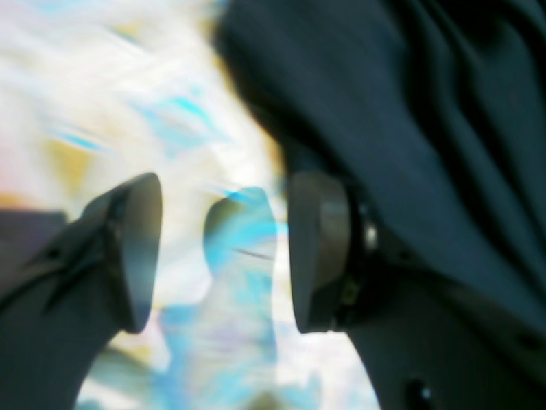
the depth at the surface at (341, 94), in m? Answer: 0.150 meters
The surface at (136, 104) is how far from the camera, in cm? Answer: 11.5 centimeters
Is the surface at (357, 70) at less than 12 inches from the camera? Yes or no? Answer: yes
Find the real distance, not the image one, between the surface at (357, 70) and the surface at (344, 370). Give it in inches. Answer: 4.7 inches
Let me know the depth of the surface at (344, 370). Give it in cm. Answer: 14.5 centimeters
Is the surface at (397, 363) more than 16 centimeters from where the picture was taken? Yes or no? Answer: no
